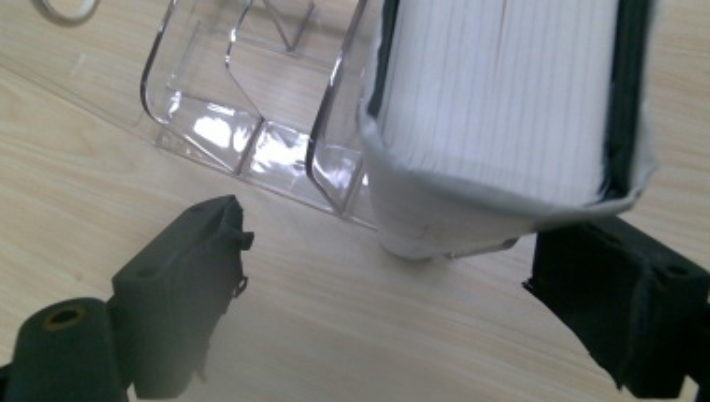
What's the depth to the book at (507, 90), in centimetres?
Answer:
6.2 centimetres
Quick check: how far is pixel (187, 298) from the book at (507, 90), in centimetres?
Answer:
6.3 centimetres
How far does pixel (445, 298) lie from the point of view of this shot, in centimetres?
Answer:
26.0 centimetres
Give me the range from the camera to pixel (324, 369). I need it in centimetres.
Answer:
26.2 centimetres
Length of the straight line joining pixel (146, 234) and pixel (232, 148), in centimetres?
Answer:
8.8 centimetres
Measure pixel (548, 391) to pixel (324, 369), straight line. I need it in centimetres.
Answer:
13.7 centimetres
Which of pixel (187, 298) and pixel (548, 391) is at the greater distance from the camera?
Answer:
Pixel (548, 391)
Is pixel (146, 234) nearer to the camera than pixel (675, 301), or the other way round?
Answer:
Pixel (675, 301)
